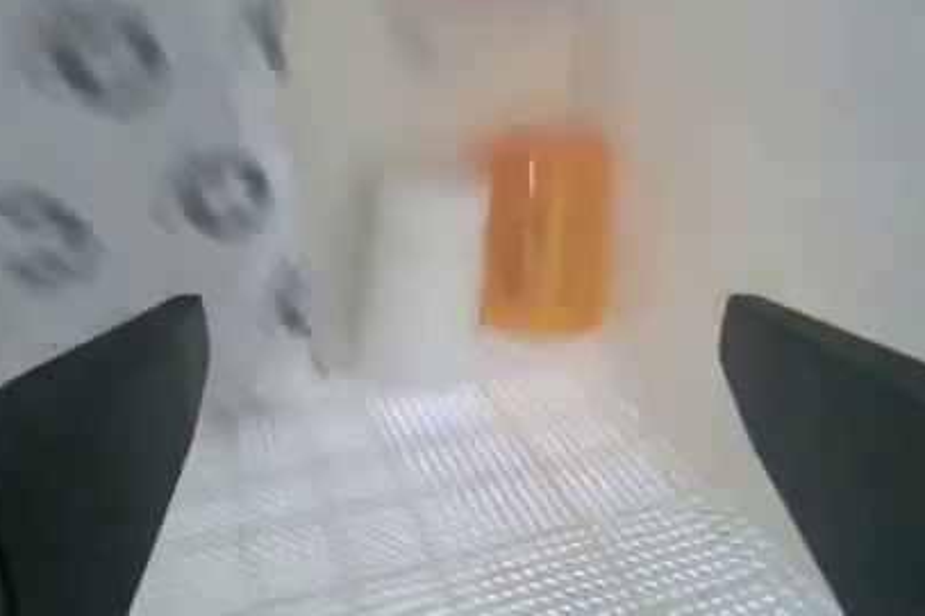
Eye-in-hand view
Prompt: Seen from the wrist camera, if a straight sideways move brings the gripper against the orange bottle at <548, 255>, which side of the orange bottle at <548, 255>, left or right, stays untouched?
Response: right

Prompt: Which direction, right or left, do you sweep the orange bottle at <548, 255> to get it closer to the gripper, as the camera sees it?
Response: left

